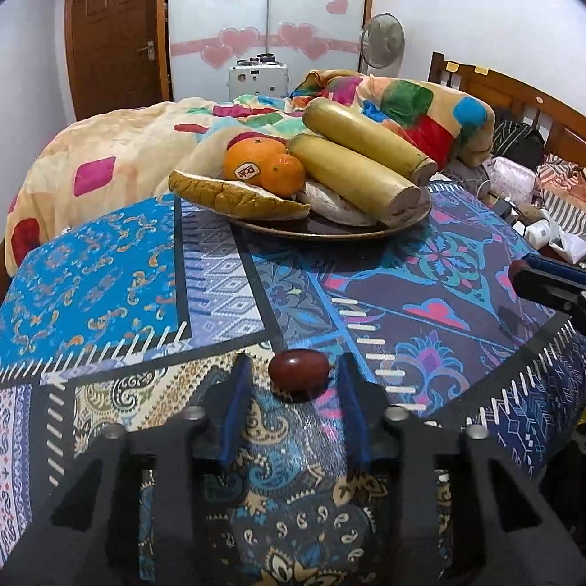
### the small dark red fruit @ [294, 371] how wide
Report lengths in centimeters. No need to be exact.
2 cm.

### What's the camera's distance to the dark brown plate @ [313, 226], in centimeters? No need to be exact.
20 cm.

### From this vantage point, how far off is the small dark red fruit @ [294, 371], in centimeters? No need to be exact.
11 cm.

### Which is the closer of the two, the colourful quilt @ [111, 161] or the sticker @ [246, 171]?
The sticker.

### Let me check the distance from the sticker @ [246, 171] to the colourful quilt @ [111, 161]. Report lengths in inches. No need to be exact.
15 in.

